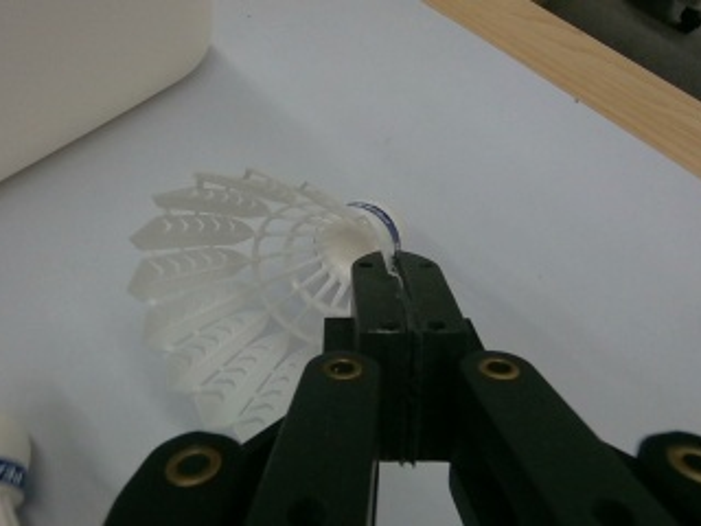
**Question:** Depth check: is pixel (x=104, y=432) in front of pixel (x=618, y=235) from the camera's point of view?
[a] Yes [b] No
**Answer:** a

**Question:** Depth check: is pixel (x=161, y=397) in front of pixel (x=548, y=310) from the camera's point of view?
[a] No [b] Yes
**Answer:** b

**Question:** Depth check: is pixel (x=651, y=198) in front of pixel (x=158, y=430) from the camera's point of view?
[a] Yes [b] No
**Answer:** b

